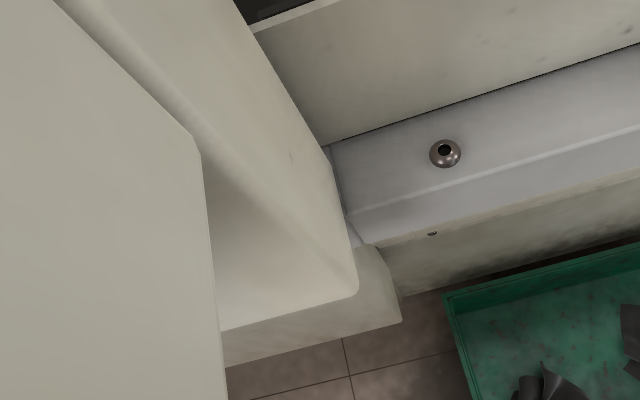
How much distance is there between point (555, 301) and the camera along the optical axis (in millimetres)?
928

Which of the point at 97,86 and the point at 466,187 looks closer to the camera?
the point at 97,86

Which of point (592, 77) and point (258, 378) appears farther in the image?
point (258, 378)

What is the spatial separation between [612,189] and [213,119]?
675 mm

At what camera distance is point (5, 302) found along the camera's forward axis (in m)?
0.039

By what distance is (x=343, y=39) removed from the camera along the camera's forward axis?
0.184m

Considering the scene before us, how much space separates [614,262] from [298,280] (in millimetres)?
819

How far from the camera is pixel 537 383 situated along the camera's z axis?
0.879 meters

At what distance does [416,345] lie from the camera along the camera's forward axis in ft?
3.182

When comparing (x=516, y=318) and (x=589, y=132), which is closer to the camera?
(x=589, y=132)

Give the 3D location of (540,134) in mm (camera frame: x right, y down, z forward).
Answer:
(94, -28, 221)

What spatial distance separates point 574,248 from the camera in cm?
87.4

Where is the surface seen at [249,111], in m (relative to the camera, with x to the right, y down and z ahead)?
(-0.017, -0.021, 0.125)

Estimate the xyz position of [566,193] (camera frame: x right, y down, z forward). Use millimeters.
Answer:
(279, -7, 585)

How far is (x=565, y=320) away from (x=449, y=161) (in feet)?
2.678

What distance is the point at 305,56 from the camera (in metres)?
0.188

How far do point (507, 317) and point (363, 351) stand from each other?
273mm

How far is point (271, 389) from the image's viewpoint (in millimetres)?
1015

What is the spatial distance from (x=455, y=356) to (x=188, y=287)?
956mm

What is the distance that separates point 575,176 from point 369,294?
313mm

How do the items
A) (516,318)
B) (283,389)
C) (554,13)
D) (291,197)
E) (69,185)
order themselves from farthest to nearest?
(283,389)
(516,318)
(554,13)
(291,197)
(69,185)

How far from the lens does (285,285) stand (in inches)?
7.15

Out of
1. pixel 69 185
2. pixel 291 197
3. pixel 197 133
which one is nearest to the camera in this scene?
pixel 69 185
